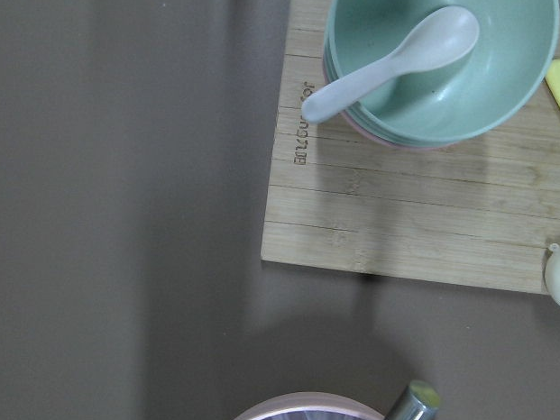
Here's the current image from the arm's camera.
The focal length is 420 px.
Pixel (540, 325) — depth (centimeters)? Roughly 35.3 centimeters
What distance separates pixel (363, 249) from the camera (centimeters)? Roughly 35.5 centimeters
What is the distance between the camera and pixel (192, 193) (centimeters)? Roughly 36.9 centimeters
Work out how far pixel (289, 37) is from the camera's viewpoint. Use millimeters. Roughly 362 millimeters
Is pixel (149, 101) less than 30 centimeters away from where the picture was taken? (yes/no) No
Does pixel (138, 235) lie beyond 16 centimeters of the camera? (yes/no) Yes
